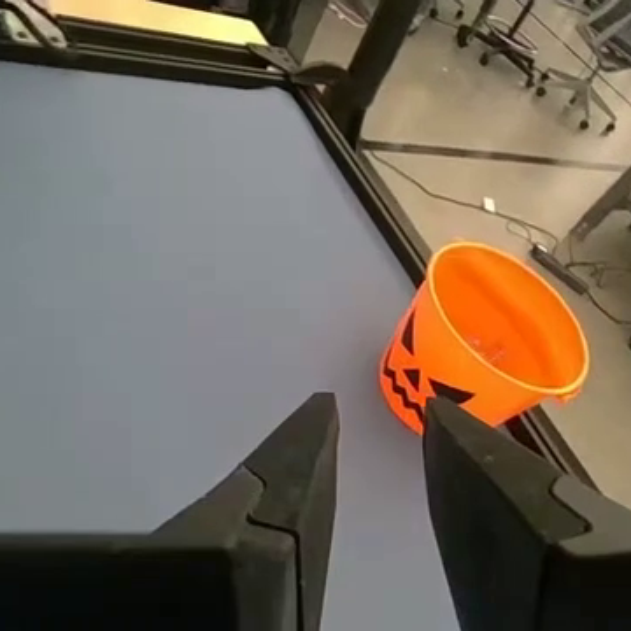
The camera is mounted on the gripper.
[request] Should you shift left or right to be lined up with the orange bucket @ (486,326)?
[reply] right
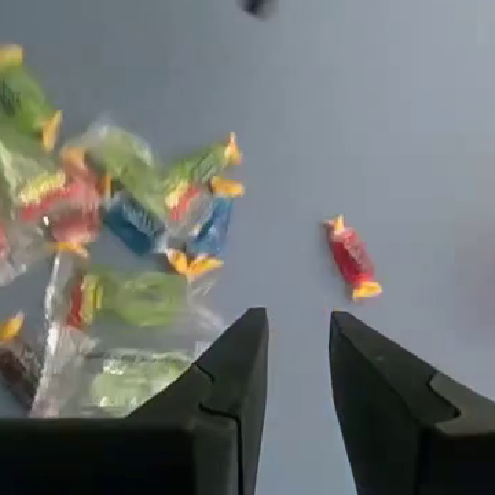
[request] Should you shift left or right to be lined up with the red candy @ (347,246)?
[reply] right
